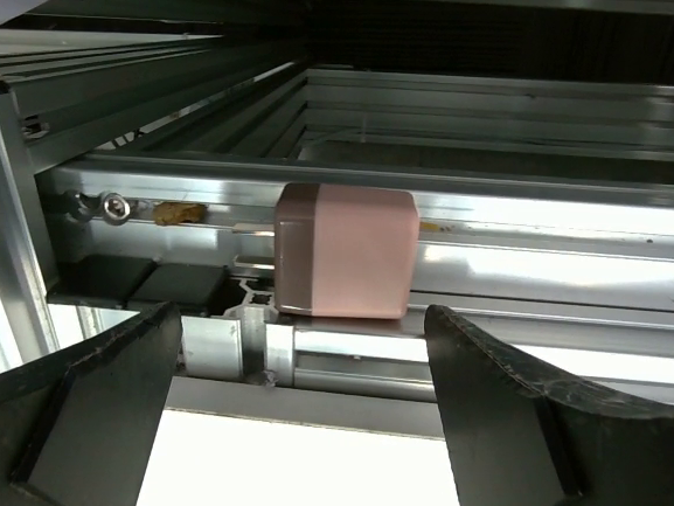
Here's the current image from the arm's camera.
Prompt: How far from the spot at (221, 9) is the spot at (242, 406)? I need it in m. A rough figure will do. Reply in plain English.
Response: Estimated: 0.29 m.

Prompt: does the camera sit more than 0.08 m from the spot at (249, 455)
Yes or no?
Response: yes

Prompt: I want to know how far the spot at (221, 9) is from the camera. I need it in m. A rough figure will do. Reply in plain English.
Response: Its depth is about 0.33 m.

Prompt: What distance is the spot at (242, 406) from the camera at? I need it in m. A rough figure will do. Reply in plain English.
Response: About 0.15 m.

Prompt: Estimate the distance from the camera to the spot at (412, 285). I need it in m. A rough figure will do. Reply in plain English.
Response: The spot at (412, 285) sits about 0.17 m away.

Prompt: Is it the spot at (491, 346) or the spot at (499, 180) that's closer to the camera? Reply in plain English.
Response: The spot at (491, 346).

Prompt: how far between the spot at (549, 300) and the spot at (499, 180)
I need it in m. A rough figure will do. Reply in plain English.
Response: Best guess: 0.05 m.

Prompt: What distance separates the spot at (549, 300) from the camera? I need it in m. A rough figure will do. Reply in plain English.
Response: About 0.17 m.

